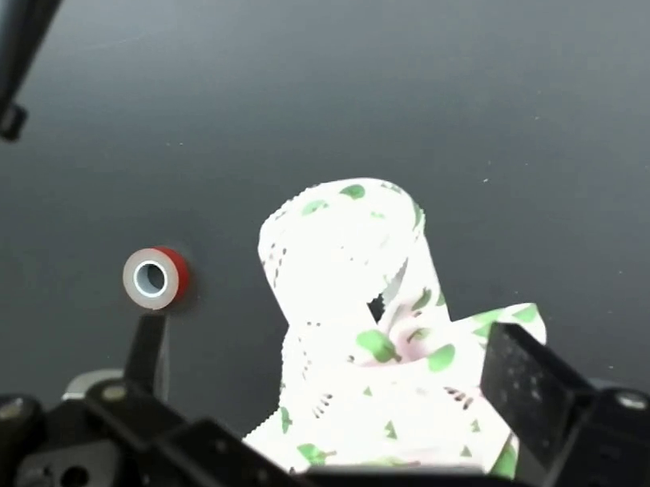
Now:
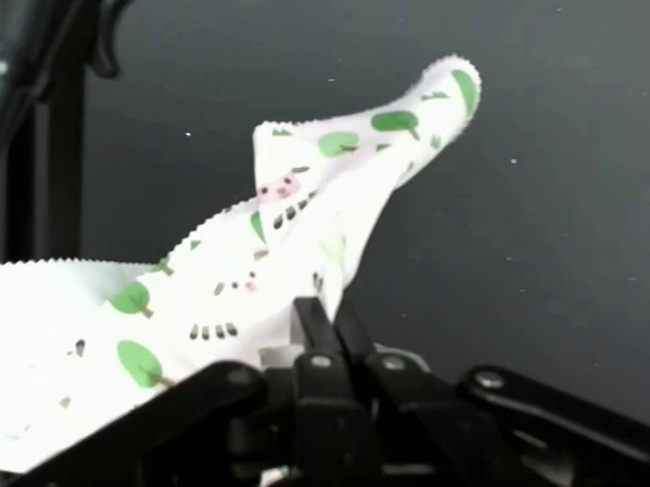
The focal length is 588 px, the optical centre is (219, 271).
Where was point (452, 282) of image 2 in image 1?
[649, 326]
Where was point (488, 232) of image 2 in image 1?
out of view
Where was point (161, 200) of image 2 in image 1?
hidden
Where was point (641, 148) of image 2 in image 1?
out of view
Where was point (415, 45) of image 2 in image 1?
[557, 133]
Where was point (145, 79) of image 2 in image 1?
hidden
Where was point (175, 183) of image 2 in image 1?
hidden
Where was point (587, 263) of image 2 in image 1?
out of view
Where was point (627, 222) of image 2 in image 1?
out of view
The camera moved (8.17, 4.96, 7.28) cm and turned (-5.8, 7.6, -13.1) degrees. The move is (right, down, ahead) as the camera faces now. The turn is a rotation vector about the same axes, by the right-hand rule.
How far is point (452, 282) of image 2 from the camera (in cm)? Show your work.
In image 1: (649, 326)
Lens distortion: small
With the camera's turn undone = (649, 326) rotated by (5.8, -7.6, 13.1) degrees = (521, 344)
Disparity in x = 521 - 452 = 69 px
Pixels from centre = 521 - 219 = 302 px
Depth = (focal length * move right - pixels from centre * move ahead) / disparity = (588 * 8.17 - 302 * 7.28) / 69 = (4803.96 - 2198.56) / 69 = 2605.4 / 69 = 37.8 cm
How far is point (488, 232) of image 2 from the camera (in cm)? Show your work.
In image 1: out of view, so can't triangulate
Depth ~ 37.2 cm
